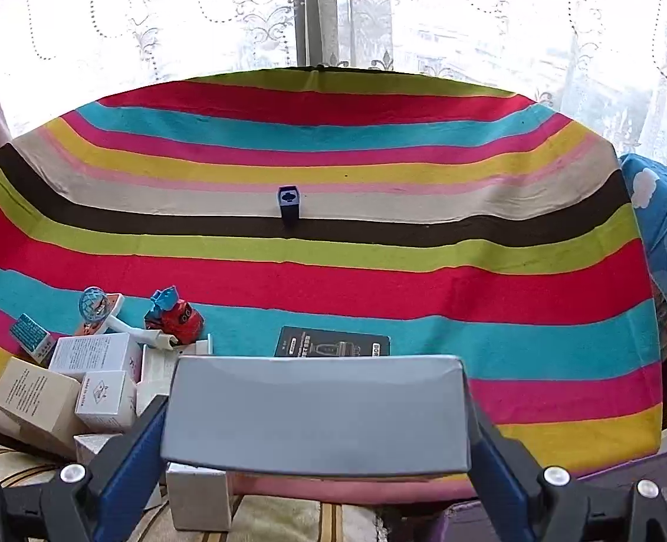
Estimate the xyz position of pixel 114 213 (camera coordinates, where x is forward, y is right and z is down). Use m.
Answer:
(0.466, -0.323, -0.092)

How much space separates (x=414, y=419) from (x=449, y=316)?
26.5 centimetres

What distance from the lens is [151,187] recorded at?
20.03 inches

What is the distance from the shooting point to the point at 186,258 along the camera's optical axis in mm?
402

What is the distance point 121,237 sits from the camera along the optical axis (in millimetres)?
435

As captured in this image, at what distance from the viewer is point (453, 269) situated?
38.5 cm

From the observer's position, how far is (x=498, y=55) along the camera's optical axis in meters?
0.540

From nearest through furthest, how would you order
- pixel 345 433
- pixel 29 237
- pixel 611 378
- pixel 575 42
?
pixel 345 433
pixel 611 378
pixel 29 237
pixel 575 42

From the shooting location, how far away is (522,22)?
0.480 m

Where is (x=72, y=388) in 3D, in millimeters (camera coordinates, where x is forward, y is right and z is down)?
(214, -199, 86)

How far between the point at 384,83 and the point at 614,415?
0.607m

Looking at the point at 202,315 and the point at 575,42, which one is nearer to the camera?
the point at 202,315

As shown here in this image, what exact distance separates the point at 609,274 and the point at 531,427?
208 mm

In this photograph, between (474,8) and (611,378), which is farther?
(474,8)

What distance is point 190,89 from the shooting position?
0.586m

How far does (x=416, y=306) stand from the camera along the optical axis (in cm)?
34.6

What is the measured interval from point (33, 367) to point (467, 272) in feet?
1.436

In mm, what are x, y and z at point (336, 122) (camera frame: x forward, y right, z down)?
(602, 7, -260)

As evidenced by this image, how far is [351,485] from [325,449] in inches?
6.81

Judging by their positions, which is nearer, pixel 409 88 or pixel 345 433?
pixel 345 433

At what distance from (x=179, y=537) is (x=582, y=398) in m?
0.337

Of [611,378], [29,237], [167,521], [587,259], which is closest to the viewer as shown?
[167,521]

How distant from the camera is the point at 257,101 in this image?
0.597 metres
